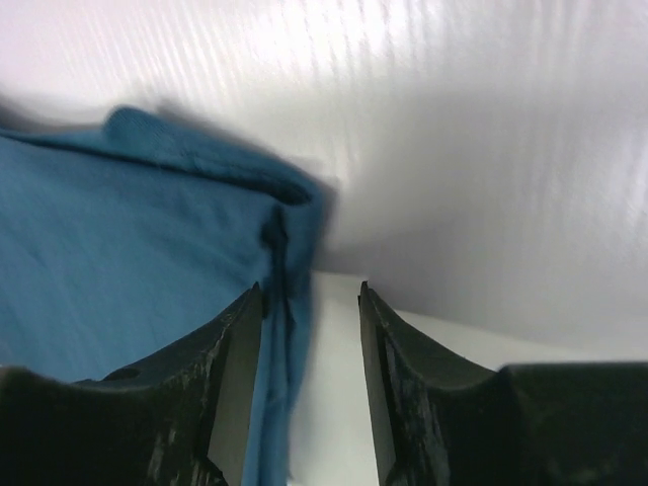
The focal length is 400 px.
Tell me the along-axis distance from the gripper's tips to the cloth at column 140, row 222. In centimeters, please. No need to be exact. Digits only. 3
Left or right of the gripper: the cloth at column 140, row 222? left
